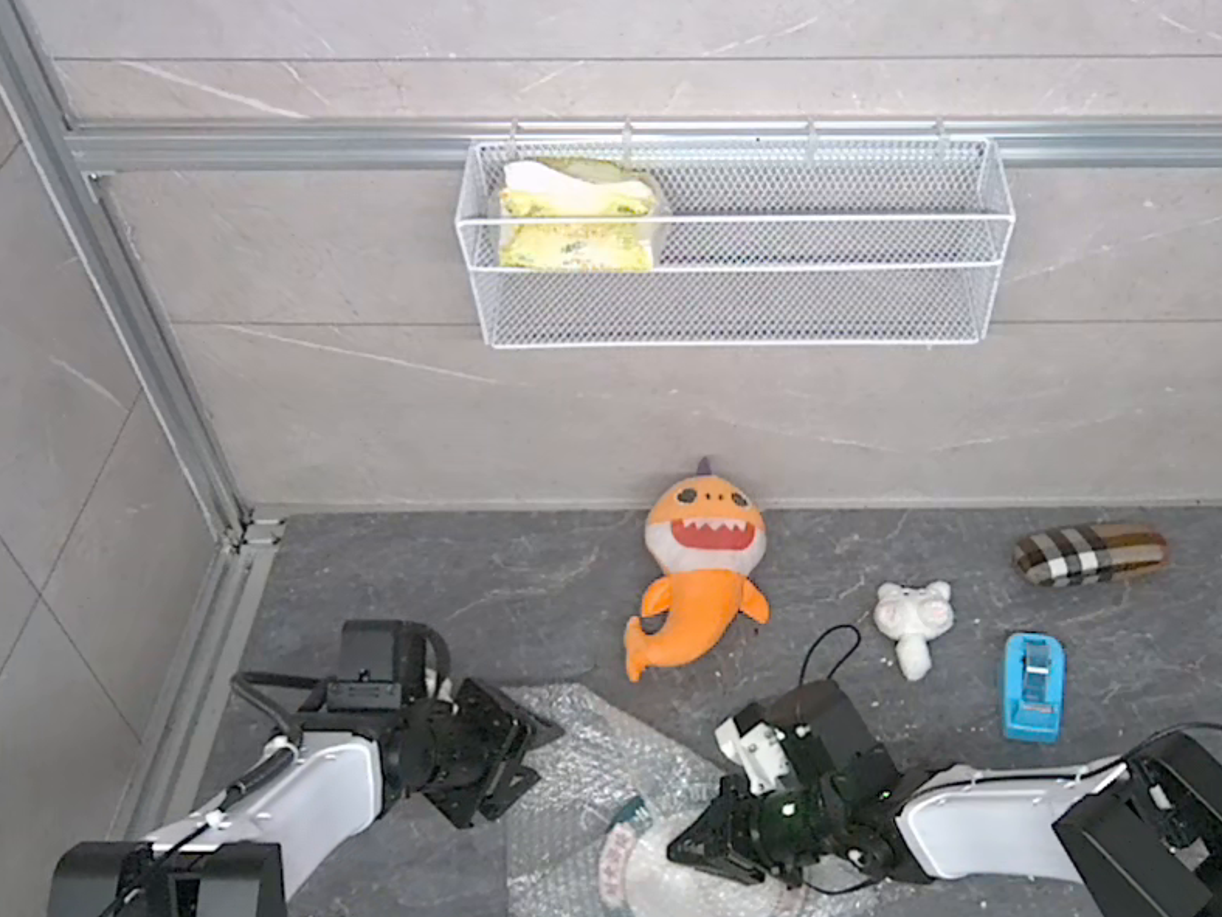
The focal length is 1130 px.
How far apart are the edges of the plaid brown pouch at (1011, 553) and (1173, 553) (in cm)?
17.0
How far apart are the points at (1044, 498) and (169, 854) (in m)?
0.997
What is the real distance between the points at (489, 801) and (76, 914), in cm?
38.7
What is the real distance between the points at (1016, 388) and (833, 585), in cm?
27.1
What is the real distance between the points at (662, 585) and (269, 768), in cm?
55.4
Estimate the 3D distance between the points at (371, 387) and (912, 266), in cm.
56.2
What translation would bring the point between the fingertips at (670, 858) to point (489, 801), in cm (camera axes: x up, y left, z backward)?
6.5, 13.4, 9.8
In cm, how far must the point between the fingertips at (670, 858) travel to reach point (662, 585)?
28.1
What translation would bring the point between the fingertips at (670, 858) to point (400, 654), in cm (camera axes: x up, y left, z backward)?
18.0, 18.1, 17.2
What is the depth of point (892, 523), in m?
1.226
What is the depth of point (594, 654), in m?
1.107
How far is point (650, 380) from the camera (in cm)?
114.2
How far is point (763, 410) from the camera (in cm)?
116.2
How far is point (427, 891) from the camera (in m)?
0.953
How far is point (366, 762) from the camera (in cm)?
67.0
